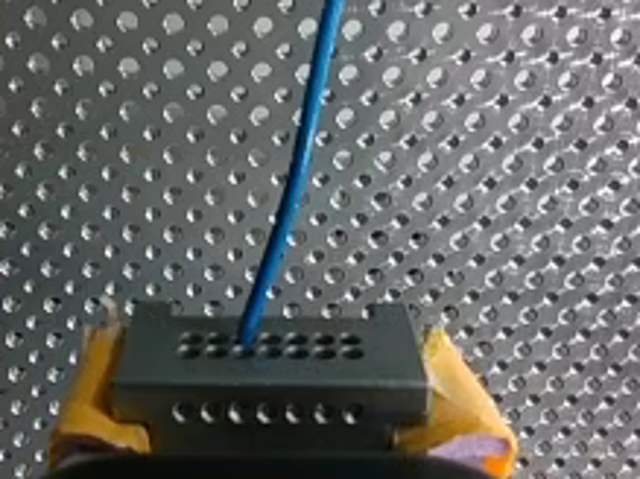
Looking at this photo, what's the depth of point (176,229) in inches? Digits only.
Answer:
16.7
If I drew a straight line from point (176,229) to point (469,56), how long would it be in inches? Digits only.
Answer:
6.3
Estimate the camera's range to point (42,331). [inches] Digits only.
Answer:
17.2
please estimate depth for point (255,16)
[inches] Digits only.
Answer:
15.2
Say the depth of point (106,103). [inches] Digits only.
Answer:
15.5
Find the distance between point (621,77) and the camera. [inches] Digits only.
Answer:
16.3
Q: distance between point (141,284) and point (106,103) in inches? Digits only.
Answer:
3.6
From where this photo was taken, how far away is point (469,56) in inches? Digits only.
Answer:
15.9
